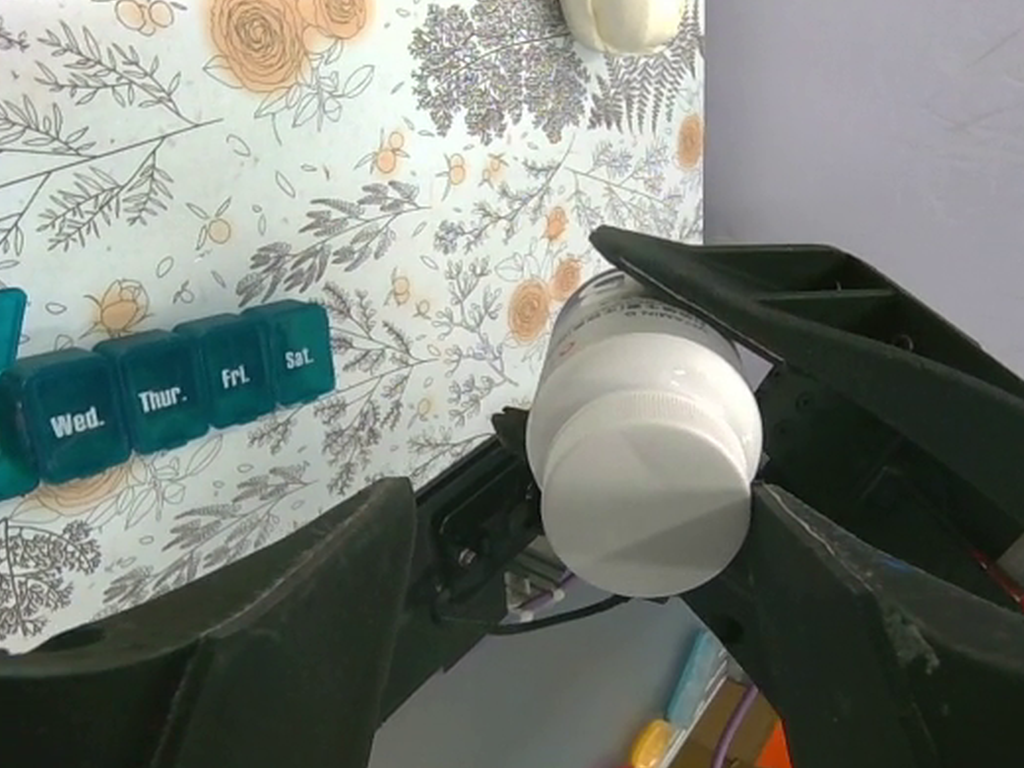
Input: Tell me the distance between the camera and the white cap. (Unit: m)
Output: 0.139 m
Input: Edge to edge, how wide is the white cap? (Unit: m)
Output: 0.038 m
